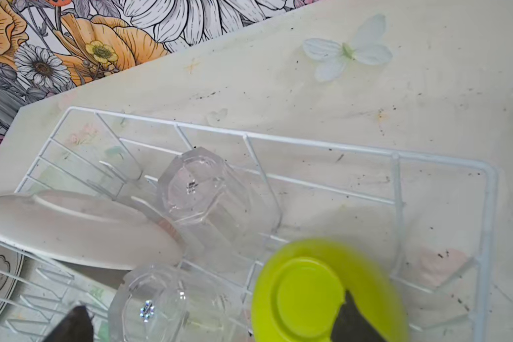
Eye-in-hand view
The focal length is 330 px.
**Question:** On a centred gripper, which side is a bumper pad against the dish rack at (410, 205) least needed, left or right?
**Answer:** Left

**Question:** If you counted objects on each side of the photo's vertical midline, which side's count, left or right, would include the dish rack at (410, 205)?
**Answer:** Right

